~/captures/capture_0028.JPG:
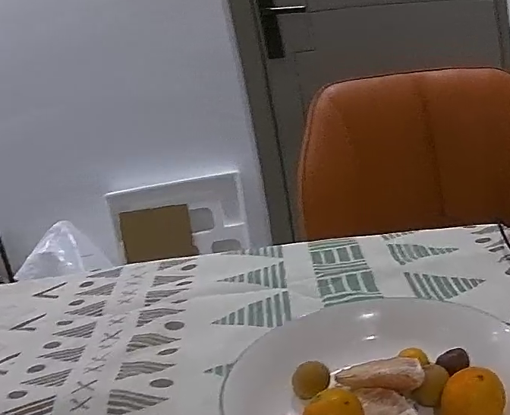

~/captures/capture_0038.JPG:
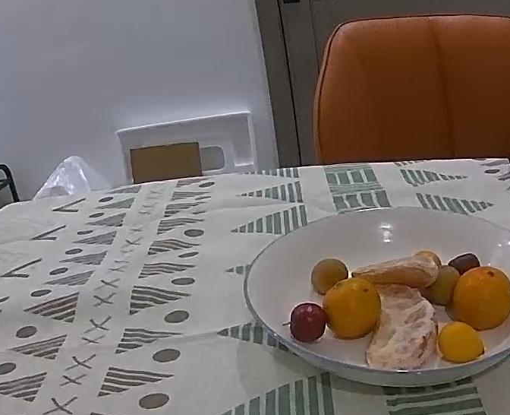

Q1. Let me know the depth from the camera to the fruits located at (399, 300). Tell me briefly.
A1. I'd say 357 mm.

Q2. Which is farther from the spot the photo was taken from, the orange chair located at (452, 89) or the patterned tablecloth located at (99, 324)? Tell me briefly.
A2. The orange chair is further away.

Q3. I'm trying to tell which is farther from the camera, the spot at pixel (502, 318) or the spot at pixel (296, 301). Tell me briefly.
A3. The more distant is the spot at pixel (296, 301).

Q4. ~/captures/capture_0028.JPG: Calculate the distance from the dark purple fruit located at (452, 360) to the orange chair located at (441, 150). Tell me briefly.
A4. roughly 592 mm

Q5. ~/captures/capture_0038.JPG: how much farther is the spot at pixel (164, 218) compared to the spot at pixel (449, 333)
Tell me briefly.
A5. Depth difference is 277 mm.

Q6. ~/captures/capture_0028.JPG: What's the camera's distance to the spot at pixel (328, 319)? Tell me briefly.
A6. Estimated at 415 mm.

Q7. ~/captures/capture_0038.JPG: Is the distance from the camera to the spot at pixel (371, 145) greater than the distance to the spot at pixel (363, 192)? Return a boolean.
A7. true

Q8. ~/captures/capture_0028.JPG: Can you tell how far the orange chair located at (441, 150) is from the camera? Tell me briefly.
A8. It's roughly 885 mm from the lens.

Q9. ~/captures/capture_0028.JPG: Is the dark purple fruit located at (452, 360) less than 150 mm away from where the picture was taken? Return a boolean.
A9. false

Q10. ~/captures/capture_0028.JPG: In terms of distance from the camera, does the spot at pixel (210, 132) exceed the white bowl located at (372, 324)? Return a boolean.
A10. true

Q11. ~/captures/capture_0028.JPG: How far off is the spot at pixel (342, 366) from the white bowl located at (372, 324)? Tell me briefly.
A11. Best guess: 40 mm.

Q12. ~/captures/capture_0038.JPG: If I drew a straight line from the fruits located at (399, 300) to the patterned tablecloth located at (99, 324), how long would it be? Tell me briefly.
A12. That's roughly 223 mm.

